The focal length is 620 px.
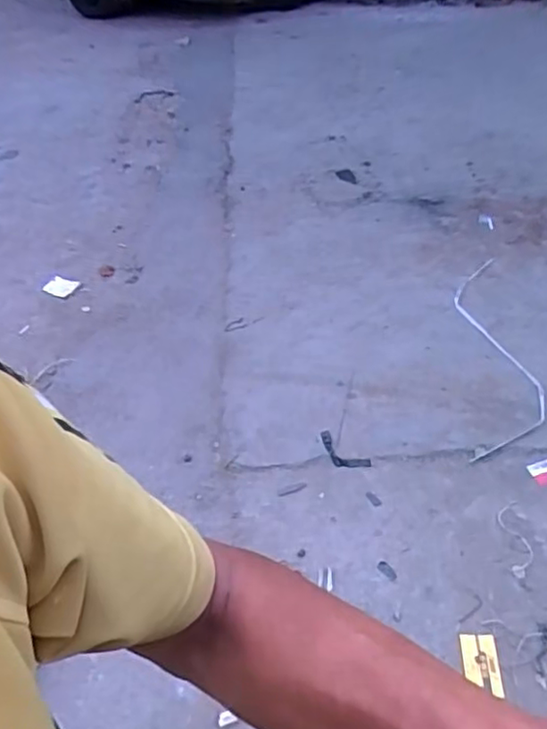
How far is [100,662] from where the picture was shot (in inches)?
36.50

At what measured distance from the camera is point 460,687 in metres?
0.317

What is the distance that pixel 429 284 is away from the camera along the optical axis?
5.014ft

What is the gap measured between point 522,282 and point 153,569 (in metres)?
1.433

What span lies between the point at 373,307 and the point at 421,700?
1213 millimetres

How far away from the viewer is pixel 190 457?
1.188 meters

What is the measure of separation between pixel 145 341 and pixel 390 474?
0.649 metres

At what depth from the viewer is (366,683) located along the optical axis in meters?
0.325

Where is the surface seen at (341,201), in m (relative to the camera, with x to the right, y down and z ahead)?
(0.202, -0.484, 1.821)

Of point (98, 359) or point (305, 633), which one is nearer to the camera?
point (305, 633)

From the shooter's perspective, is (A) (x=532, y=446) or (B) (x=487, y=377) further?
(B) (x=487, y=377)

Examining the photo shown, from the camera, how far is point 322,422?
4.066ft

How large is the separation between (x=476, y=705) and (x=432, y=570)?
737 millimetres

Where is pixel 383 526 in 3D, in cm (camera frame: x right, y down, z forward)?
(18.9, 27.9, 106.5)

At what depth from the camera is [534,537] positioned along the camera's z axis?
1.037 metres

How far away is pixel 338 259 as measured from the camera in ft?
5.453

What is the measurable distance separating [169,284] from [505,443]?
2.920 ft

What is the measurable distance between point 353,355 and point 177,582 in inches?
41.75

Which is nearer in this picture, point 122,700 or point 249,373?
point 122,700

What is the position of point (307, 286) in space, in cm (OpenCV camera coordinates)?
(8.6, -19.8, 156.0)

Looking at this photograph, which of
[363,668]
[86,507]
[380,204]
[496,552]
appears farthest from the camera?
[380,204]

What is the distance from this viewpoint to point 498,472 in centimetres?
113.0

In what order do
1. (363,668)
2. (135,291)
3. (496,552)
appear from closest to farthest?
(363,668)
(496,552)
(135,291)
